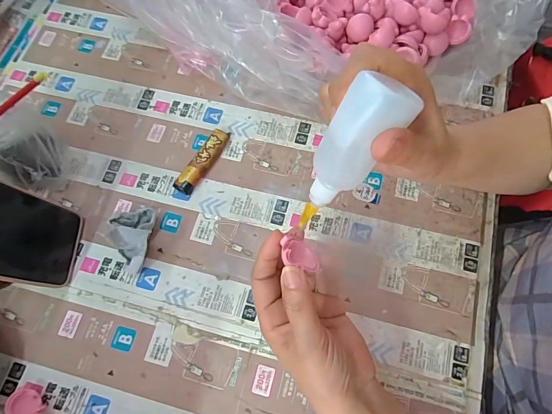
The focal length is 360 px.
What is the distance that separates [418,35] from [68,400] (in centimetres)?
49.7

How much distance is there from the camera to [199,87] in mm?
428

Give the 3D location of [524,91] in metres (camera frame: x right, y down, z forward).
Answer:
(0.503, -0.234, 0.701)

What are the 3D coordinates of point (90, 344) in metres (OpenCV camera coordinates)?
(-0.171, 0.127, 0.336)

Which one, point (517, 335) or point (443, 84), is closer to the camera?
point (517, 335)

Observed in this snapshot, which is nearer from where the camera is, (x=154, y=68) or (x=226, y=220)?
(x=226, y=220)

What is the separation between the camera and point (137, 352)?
1.085 feet

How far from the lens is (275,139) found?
39.8cm

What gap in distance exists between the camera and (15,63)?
1.505ft

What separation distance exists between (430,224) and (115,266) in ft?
1.039

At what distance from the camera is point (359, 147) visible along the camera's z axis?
18.5 centimetres

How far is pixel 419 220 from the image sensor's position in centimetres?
35.1

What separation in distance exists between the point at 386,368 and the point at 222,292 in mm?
165

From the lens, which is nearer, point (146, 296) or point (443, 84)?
point (146, 296)

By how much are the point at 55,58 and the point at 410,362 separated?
528mm

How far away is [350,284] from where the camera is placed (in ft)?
1.102

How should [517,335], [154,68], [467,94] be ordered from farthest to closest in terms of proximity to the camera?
[154,68] > [467,94] > [517,335]

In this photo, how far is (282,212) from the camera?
368 millimetres

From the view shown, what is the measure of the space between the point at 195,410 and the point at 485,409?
27.8 cm

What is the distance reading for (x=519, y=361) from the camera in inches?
10.60

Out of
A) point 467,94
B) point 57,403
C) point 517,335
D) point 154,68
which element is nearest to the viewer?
point 517,335

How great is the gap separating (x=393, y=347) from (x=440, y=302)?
6.0 cm

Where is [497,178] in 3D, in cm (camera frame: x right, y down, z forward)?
(19.7, -2.5, 30.7)
